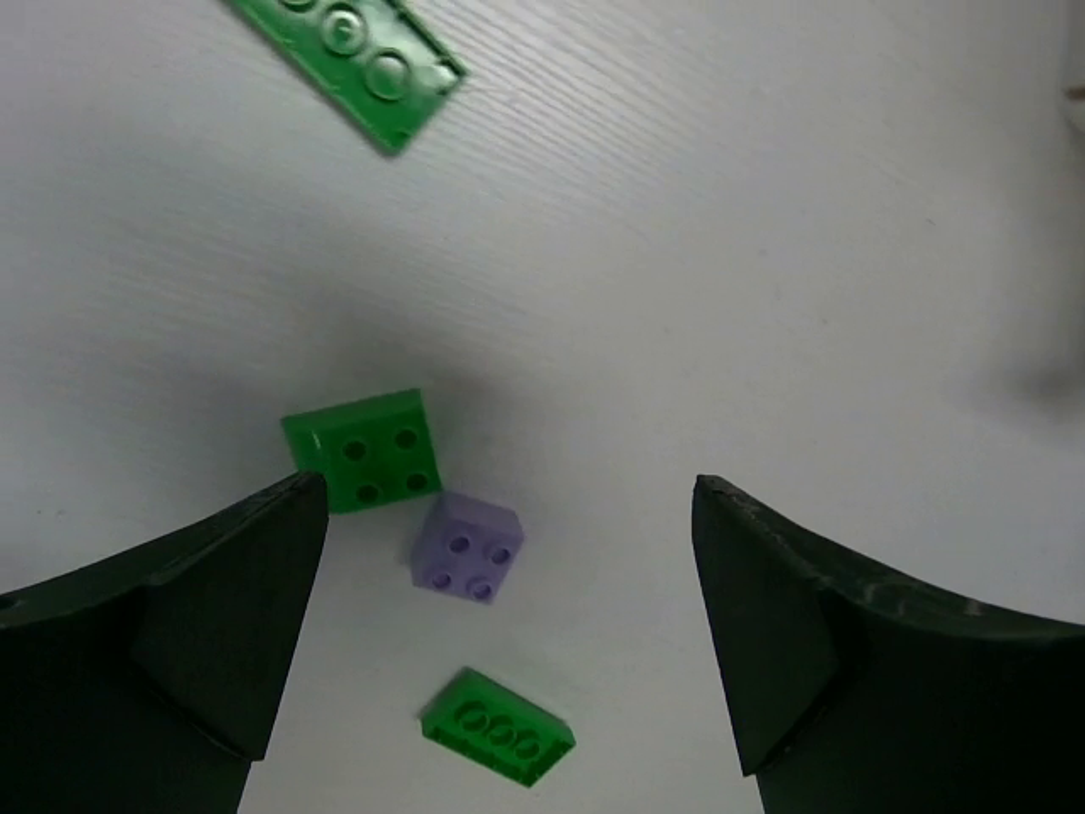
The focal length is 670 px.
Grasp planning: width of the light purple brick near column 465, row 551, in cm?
Approx. 3.4 cm.
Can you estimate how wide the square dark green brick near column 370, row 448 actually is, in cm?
Approx. 4.6 cm.
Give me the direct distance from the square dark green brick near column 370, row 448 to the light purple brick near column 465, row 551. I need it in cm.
Approx. 5.2 cm.
